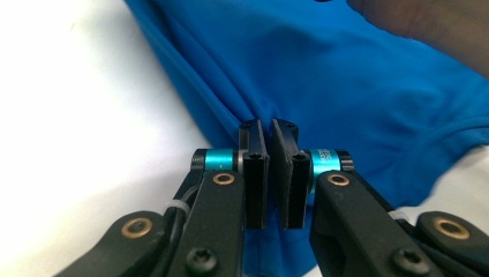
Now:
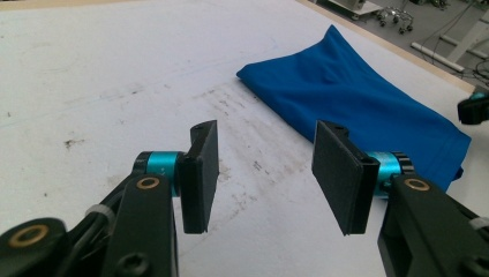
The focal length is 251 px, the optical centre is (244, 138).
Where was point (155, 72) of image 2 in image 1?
out of view
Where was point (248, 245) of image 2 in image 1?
hidden
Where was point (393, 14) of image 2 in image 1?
out of view
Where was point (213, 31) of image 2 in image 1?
out of view
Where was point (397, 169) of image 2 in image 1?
on the gripper
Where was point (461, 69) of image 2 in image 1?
out of view
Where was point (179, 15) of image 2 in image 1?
out of view
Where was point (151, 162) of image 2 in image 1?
on the gripper
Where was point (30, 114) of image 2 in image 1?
out of view
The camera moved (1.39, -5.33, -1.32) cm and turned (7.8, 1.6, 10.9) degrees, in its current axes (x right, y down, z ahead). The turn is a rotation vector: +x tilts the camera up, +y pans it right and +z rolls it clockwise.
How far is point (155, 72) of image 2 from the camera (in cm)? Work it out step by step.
In image 1: out of view, so can't triangulate
Depth by eye ≈ 27.1 cm
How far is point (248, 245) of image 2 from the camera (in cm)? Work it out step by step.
In image 1: hidden, so can't triangulate
Depth by eye ≈ 16.3 cm
